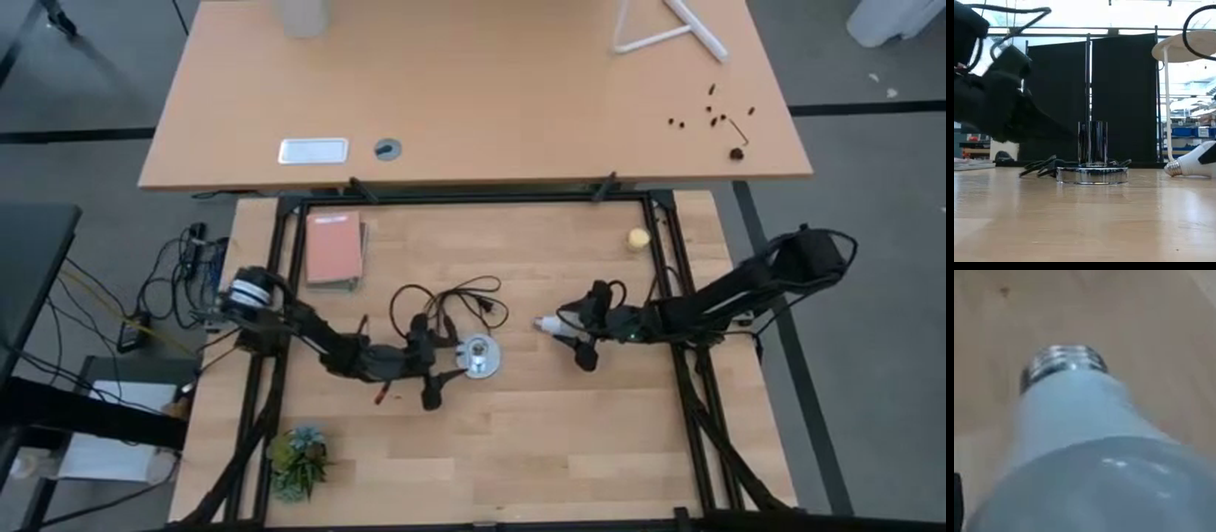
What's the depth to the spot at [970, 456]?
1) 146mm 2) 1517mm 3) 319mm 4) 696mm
1

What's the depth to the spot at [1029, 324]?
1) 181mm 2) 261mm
1

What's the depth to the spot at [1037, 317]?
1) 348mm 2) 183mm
2

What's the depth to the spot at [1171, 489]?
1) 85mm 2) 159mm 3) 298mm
1

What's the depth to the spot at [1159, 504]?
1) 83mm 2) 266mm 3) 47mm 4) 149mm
1

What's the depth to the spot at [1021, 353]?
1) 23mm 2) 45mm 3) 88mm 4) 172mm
4

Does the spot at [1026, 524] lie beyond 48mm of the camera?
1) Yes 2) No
1

